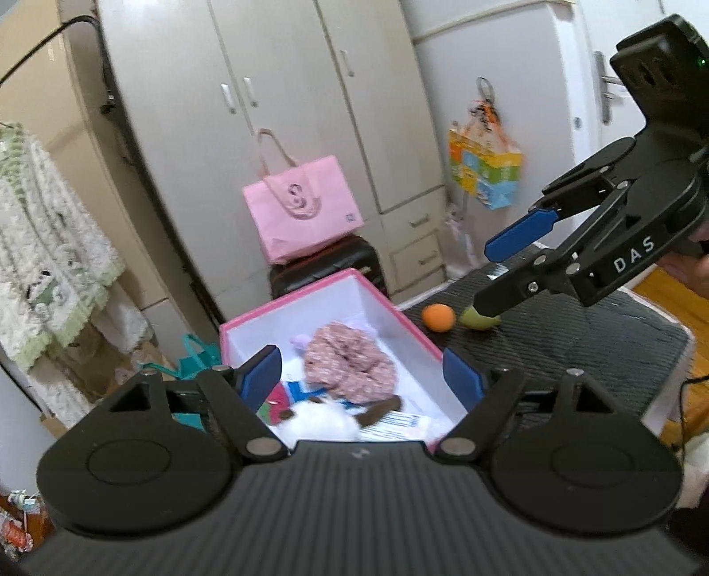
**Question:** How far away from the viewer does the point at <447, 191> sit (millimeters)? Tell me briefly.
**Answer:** The camera sees the point at <447, 191> at a depth of 1397 millimeters.

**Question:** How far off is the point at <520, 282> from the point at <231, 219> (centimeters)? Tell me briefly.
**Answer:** Taking depth into account, the point at <231, 219> and the point at <520, 282> are 102.5 centimeters apart.

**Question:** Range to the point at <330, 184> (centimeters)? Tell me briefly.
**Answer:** The estimated depth of the point at <330, 184> from the camera is 102.0 centimeters.

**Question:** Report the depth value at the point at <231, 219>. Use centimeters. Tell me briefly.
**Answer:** Along the camera's viewing axis, the point at <231, 219> is 102.0 centimeters out.

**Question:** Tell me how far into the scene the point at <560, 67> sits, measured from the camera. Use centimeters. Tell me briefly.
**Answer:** The distance between the lens and the point at <560, 67> is 60.4 centimeters.

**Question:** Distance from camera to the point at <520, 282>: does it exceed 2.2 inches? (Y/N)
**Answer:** Y

